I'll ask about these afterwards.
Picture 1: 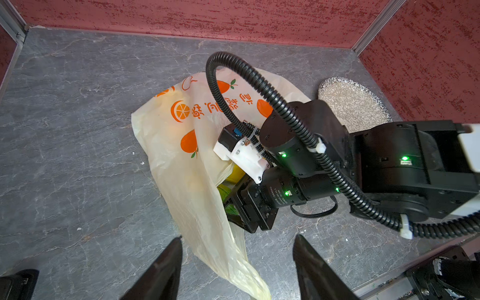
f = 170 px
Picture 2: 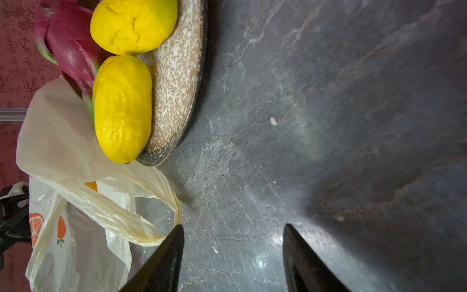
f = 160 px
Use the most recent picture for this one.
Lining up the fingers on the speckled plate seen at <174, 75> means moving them 2 in to the left and 3 in up.
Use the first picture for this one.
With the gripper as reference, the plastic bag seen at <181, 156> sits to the left.
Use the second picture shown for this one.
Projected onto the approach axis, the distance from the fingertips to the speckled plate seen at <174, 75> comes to 4 in.
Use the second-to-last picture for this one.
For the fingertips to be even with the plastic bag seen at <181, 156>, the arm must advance 7 in.
